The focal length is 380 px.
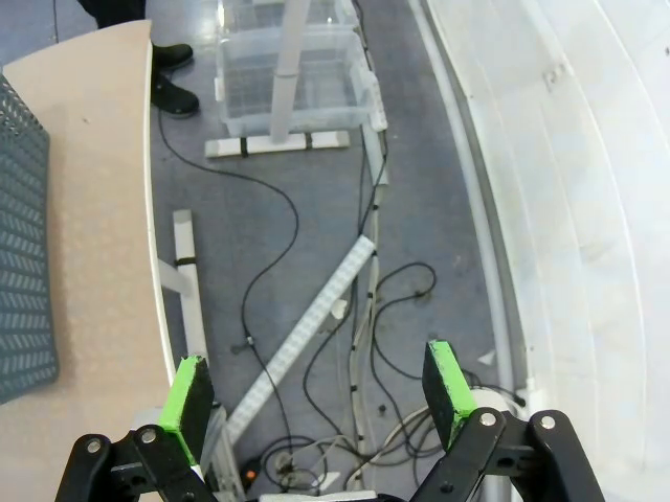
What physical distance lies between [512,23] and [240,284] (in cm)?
127.6

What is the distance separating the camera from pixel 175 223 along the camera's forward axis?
116.2 cm

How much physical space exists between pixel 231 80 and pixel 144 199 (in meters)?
1.159

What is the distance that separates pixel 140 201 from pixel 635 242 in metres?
1.034

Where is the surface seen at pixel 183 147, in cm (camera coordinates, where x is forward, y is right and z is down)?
(122.6, -53.3, -40.0)

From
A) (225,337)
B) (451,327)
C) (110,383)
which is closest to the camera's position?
(110,383)

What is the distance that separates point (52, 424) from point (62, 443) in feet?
0.073

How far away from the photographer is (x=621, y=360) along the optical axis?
2.670 feet

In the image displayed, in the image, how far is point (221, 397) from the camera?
112.6 centimetres

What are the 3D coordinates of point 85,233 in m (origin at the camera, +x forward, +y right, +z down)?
(0.315, -0.244, -0.027)

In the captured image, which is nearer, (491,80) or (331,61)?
(491,80)

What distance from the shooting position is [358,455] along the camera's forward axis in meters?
1.171

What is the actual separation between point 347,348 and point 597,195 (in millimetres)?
902

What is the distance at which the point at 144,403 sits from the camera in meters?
0.302

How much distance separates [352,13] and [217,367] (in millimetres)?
1444

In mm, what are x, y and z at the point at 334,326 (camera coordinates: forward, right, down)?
(1224, -2, 213)

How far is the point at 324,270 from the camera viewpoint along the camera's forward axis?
1242 mm

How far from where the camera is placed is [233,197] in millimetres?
1231

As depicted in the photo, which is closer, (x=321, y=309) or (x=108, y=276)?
(x=108, y=276)

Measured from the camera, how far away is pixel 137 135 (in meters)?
0.338

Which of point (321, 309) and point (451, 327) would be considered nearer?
point (321, 309)

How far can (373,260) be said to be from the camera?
50.06 inches

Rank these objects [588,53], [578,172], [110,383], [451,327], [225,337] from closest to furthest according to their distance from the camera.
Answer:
[110,383] < [588,53] < [578,172] < [225,337] < [451,327]
